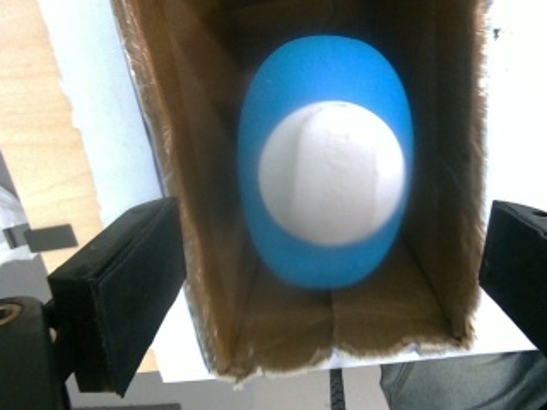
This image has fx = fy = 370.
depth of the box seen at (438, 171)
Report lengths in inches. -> 5.1 in
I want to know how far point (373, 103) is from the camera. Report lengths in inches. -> 3.9 in
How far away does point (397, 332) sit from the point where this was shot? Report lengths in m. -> 0.132 m
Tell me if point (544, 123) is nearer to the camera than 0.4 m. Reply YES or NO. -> YES
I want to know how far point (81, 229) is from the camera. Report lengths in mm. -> 332 mm
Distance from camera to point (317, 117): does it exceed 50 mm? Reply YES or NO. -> YES
